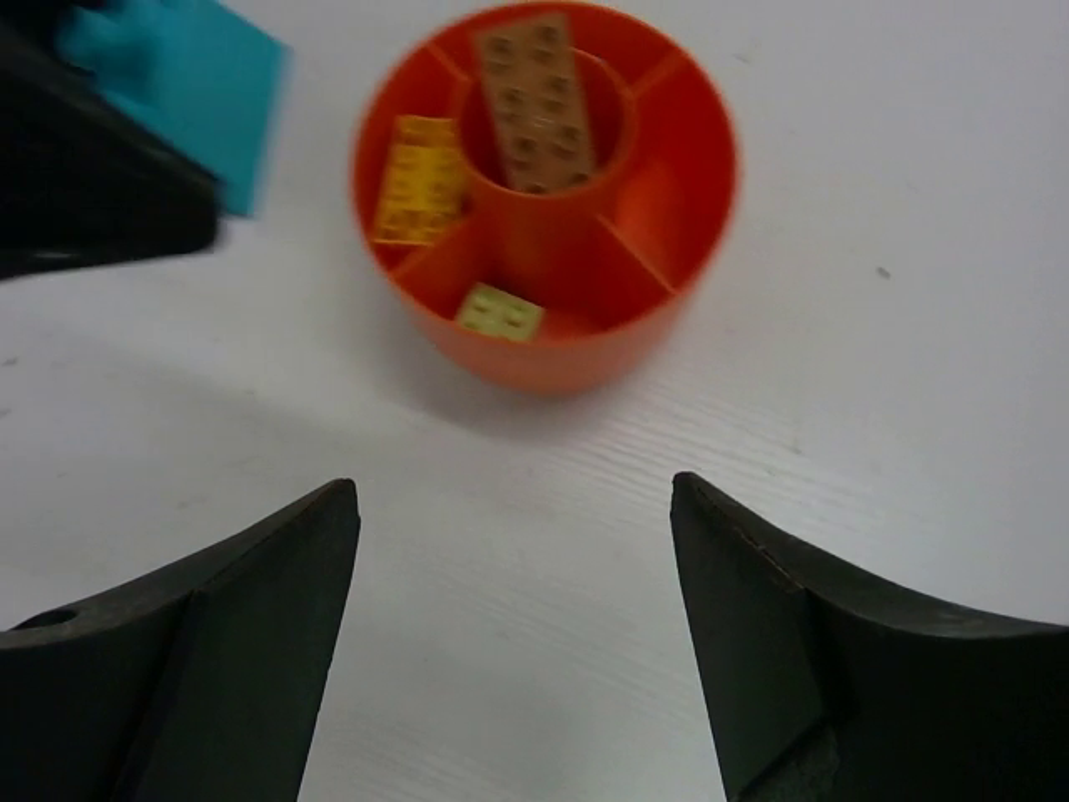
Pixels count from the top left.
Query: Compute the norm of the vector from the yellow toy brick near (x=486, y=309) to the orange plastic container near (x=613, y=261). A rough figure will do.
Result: 6 centimeters
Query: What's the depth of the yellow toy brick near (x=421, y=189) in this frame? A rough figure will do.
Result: 26 centimeters
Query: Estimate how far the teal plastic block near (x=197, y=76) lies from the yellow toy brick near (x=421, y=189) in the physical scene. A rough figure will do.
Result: 16 centimeters
